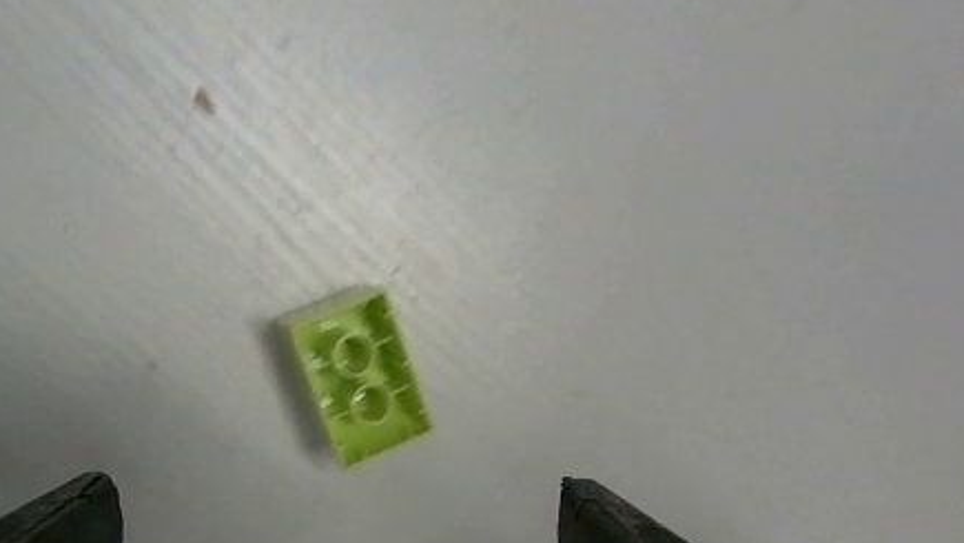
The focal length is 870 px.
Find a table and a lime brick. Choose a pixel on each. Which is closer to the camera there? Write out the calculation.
Table: pixel (739, 125), depth ≈ 30.5 cm
Lime brick: pixel (364, 377), depth ≈ 26.5 cm
Compare the depths: 26.5 < 30.5
Closer to the camera: lime brick
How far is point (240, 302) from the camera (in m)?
0.27
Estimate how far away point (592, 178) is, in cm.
29.3
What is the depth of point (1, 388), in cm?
25.1
